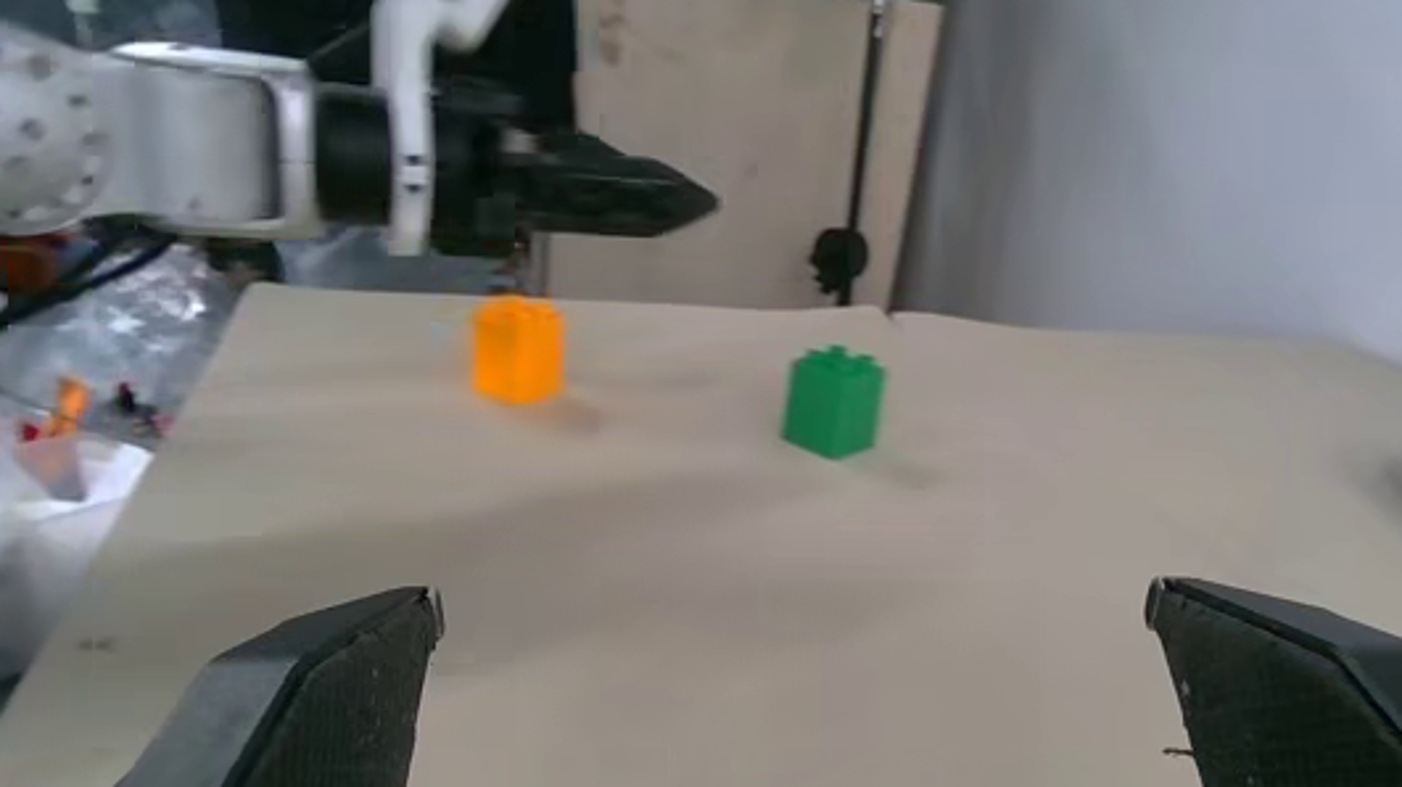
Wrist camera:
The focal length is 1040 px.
Query: Planning a pinch grasp on the green cube at column 835, row 392: how wide is it? A rough figure will do.
Result: My estimate is 45 mm.
Query: the depth at the green cube at column 835, row 392? A rough figure will do.
Result: Estimated at 478 mm.
